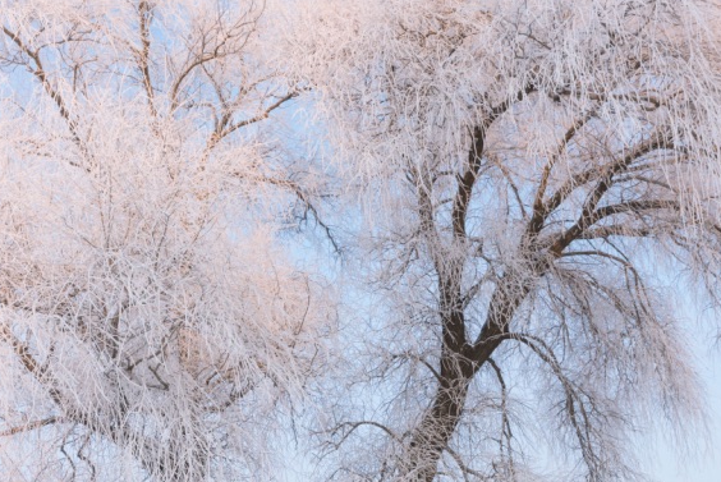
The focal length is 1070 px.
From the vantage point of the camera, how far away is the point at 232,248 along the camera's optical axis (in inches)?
294

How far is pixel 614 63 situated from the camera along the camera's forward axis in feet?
24.3

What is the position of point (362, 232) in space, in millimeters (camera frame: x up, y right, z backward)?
(64, 9, -8351)

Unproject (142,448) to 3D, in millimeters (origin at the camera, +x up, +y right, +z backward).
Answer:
(-1303, -1373, -6584)

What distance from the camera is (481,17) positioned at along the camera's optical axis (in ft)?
26.3

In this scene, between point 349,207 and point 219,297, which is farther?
point 349,207

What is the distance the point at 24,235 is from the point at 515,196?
3.86m

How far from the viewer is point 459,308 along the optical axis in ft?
27.1

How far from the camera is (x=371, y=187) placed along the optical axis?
792 cm

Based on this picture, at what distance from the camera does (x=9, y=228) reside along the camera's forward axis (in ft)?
22.3

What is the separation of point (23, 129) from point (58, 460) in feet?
9.15

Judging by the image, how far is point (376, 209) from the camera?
8.06 m

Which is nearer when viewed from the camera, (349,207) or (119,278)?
(119,278)

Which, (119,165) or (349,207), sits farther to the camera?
(349,207)

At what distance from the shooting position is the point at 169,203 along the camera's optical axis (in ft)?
23.3

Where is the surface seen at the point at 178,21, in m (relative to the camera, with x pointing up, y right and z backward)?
(1.87, -1.56, -9.21)

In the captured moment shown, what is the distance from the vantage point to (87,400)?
6539 millimetres

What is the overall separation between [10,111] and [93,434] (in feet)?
9.50

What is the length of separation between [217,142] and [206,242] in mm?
1511

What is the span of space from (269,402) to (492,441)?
6.24 feet

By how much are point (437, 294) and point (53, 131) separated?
3.25 metres
